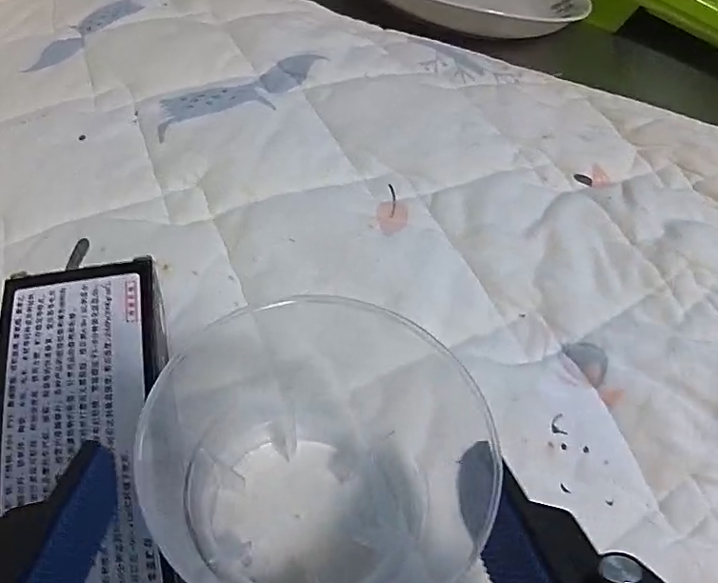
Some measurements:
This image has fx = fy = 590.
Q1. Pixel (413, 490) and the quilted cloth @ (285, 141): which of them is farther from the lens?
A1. The quilted cloth @ (285, 141)

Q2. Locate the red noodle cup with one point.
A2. I don't see a red noodle cup.

